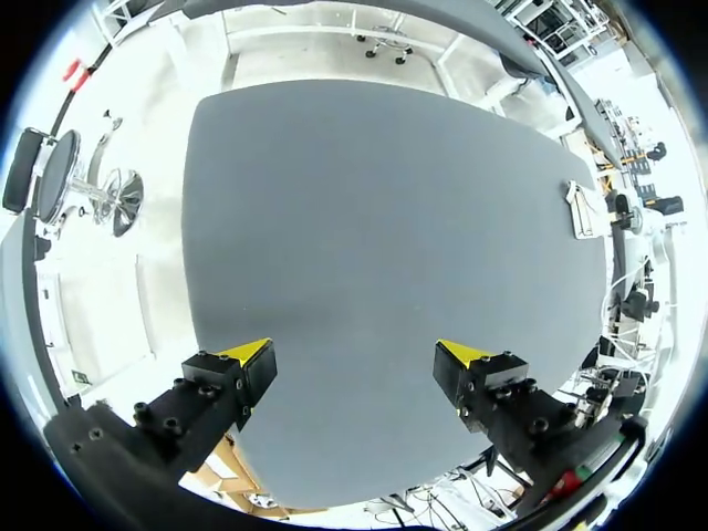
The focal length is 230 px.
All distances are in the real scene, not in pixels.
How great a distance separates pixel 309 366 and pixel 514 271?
0.351 metres

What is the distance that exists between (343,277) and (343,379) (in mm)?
126

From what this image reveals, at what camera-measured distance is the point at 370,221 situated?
27.3cm

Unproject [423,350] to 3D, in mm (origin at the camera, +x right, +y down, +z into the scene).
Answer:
(91, 115, 284)

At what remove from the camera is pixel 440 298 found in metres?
0.292

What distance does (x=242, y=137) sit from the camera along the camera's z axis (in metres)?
0.239

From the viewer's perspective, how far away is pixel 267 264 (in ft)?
0.801

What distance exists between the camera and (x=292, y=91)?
0.836 ft

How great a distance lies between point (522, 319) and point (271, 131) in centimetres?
49.6

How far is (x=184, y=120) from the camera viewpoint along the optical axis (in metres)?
0.866

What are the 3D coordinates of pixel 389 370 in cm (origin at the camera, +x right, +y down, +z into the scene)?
(4.6, 13.6, 27.3)

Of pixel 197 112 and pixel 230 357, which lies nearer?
pixel 230 357

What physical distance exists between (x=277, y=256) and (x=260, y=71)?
1.414m

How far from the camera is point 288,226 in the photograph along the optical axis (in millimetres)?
251

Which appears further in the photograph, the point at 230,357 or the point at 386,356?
the point at 386,356

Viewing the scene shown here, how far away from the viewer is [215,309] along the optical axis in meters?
0.228

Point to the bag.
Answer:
[583,211]

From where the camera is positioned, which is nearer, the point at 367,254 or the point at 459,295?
the point at 367,254
